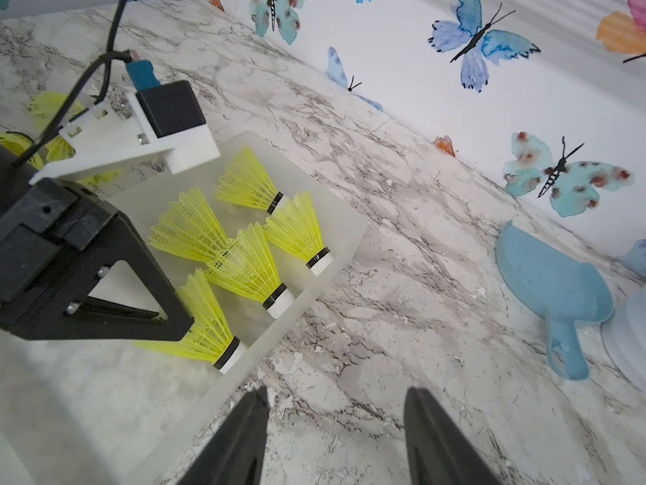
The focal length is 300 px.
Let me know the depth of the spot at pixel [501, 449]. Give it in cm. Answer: 25.3 cm
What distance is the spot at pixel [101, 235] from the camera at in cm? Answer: 14.2 cm
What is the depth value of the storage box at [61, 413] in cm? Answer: 20.9 cm
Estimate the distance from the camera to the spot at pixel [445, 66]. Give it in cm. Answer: 43.1 cm
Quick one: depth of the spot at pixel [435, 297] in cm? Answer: 32.6 cm
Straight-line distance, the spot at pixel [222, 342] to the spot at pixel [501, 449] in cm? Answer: 24.7 cm
